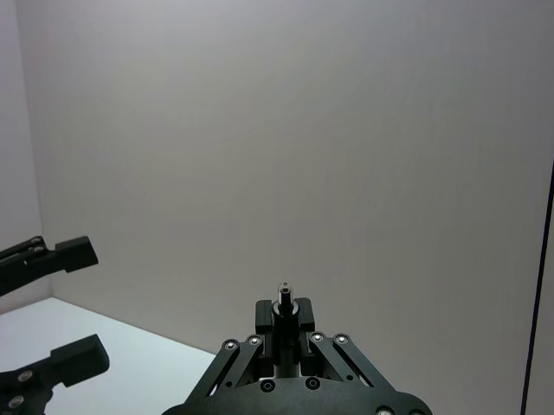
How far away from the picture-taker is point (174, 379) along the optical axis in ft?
1.805

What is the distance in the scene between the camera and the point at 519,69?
34.6 centimetres

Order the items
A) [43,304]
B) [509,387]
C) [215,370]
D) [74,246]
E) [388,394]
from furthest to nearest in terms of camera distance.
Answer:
[43,304]
[509,387]
[74,246]
[215,370]
[388,394]

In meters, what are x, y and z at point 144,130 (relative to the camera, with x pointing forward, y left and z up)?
(0.626, 0.240, 0.144)

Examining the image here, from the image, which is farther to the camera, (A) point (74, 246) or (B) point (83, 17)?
(B) point (83, 17)

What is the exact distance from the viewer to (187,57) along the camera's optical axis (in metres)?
0.551

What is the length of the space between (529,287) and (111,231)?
720 millimetres

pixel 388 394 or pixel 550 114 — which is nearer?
pixel 388 394

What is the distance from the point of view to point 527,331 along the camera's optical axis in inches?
14.96

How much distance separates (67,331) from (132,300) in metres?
0.147

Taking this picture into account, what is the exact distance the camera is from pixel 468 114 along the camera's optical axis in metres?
0.374

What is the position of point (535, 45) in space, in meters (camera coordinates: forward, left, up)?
(0.337, -0.259, 0.162)

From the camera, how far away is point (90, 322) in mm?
743

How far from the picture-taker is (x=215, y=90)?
1.750ft

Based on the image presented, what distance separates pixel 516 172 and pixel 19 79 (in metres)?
0.985

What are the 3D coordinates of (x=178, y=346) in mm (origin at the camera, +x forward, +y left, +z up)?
(648, 184, -265)

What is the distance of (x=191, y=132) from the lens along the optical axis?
571 mm

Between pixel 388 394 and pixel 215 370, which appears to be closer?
pixel 388 394

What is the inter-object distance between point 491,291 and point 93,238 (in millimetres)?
754

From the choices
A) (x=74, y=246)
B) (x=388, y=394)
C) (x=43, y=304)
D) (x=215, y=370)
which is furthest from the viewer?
(x=43, y=304)

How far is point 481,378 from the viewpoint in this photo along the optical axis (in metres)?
0.411

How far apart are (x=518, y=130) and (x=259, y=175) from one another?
32.6 centimetres

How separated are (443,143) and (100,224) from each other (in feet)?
2.224
